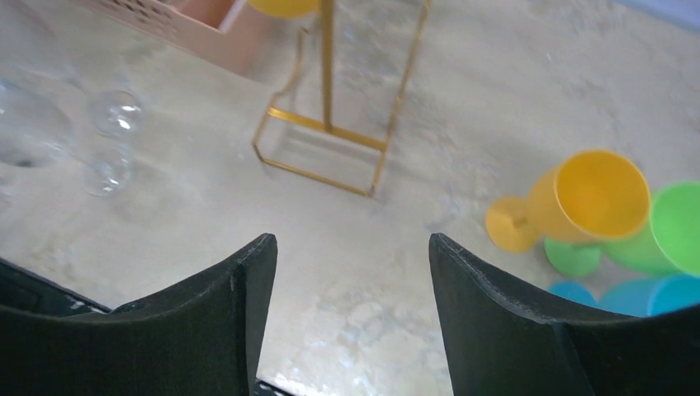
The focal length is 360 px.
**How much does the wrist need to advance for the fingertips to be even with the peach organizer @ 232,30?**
Something like 34.0 centimetres.

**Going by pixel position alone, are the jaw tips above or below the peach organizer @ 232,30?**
In the photo, the jaw tips are below the peach organizer @ 232,30.

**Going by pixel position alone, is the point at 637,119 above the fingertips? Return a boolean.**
True.

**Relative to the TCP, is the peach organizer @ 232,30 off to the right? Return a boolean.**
false

